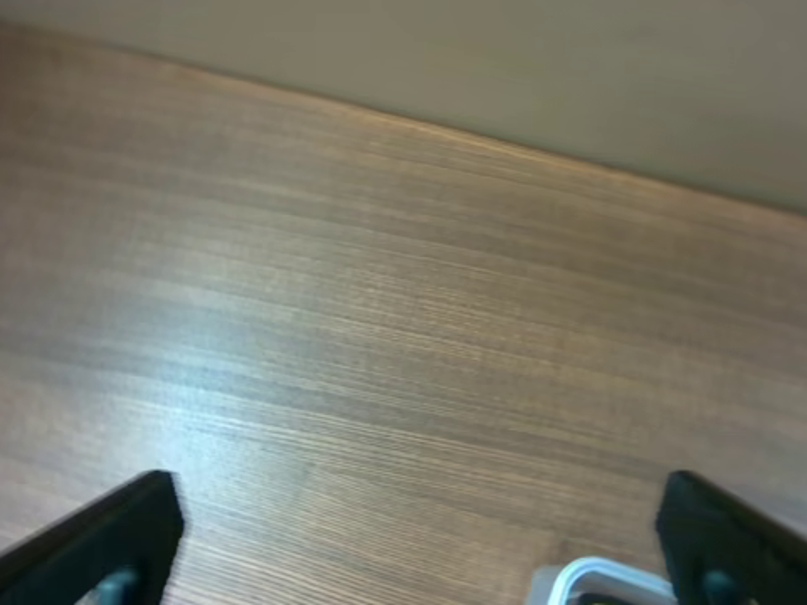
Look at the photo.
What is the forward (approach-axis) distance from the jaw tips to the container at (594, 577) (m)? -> Approx. 0.098 m.
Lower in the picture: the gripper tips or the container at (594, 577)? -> The container at (594, 577).
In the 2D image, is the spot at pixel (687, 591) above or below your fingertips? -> Below.
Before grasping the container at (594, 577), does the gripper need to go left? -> no
